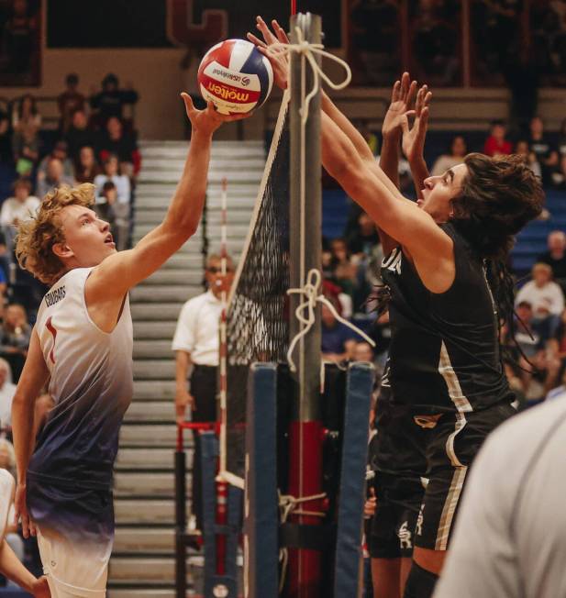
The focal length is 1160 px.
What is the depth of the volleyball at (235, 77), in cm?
447.3
